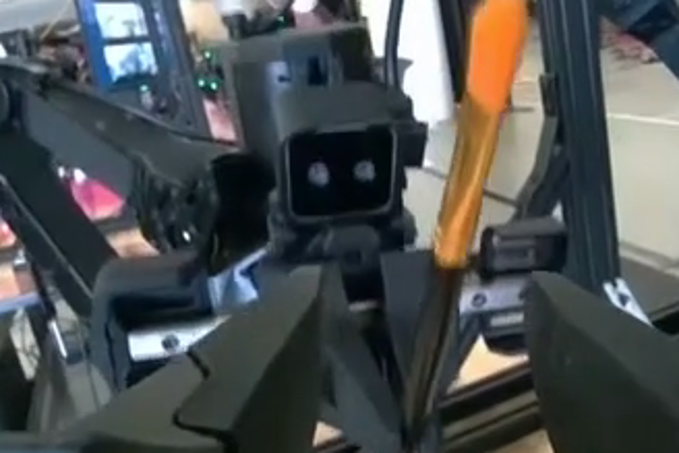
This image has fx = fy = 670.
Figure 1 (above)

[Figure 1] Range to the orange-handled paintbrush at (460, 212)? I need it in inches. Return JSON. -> {"answer_in": 4.9}
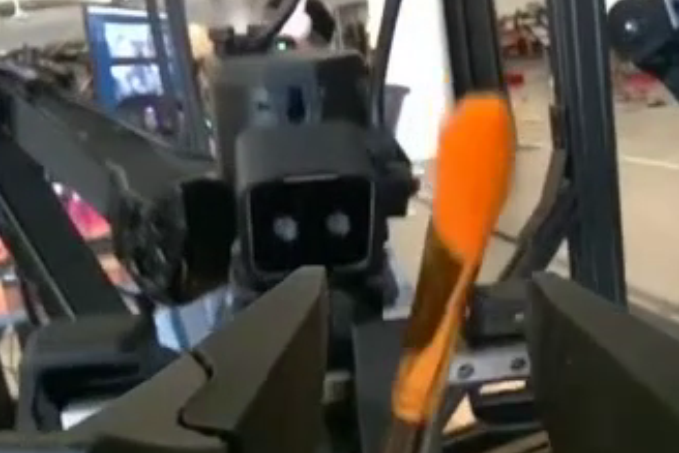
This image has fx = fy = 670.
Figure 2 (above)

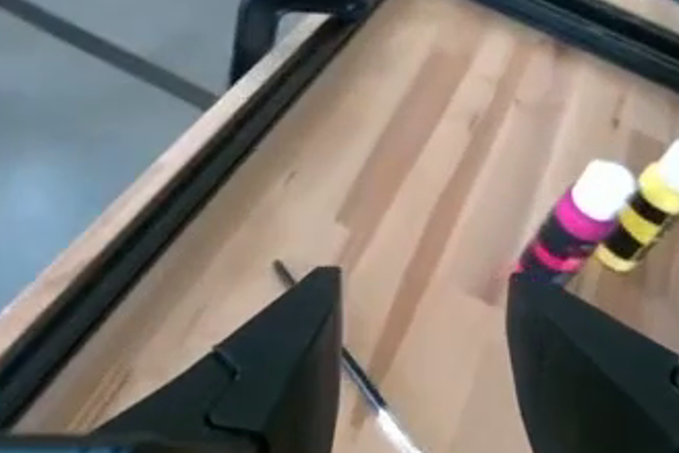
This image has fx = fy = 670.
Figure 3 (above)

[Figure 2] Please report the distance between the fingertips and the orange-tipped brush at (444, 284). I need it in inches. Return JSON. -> {"answer_in": 1.1}
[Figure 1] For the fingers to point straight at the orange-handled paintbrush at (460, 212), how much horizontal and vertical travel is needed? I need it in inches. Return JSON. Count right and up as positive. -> {"right_in": 0.3, "up_in": 0.4}
